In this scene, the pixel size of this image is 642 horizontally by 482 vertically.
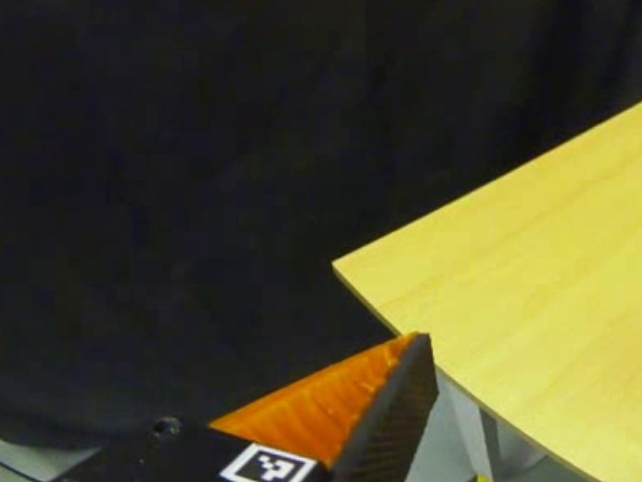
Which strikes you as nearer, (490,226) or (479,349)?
(479,349)

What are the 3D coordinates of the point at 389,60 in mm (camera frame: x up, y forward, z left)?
(231, 559, -71)

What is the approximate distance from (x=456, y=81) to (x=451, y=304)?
0.38 m

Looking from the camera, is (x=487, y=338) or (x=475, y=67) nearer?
(x=487, y=338)

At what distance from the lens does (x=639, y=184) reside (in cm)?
41.8

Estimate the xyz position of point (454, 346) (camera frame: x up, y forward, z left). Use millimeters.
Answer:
(-82, 342, -85)

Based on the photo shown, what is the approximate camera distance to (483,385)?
31.6 cm

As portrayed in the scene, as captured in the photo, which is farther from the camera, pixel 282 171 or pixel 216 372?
pixel 216 372

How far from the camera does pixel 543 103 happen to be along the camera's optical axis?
27.61 inches

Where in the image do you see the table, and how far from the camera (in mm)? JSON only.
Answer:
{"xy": [605, 263], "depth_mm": 360}

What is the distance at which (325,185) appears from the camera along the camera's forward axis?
63.9 centimetres

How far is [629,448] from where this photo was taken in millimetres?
252

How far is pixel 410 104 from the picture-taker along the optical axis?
24.04 inches

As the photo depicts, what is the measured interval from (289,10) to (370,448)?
0.48 meters

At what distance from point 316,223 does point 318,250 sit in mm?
51

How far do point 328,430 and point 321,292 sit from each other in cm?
63.9

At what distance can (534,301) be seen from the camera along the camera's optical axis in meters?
0.35

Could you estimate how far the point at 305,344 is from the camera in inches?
31.71
